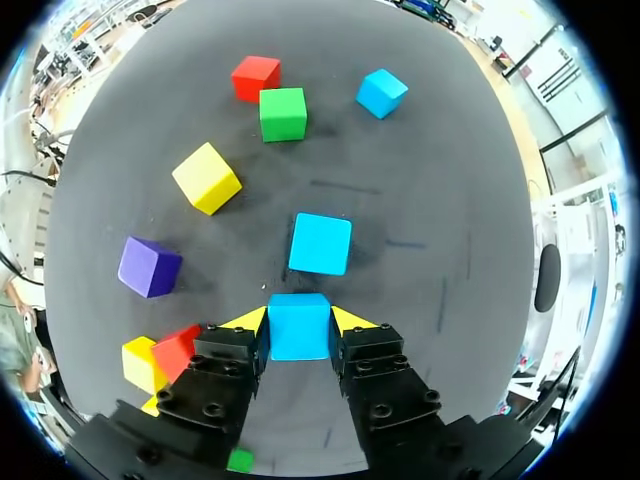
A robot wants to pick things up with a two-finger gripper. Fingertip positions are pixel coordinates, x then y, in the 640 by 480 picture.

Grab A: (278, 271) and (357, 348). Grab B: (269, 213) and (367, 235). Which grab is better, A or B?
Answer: B

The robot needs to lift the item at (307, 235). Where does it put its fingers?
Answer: [[274, 240], [356, 253]]

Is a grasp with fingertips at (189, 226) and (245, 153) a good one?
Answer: Yes

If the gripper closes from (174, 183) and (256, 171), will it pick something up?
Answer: Yes

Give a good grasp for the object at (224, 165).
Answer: [[183, 210], [241, 160]]

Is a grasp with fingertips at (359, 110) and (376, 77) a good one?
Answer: Yes

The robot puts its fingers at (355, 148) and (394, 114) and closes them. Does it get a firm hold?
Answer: No

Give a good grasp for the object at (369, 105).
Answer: [[341, 102], [407, 95]]

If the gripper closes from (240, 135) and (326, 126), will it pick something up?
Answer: Yes

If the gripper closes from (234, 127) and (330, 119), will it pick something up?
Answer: Yes

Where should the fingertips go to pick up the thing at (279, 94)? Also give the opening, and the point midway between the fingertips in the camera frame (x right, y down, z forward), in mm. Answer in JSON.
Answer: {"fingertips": [[247, 124], [317, 119]], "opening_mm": 53, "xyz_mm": [-18, -84, 142]}

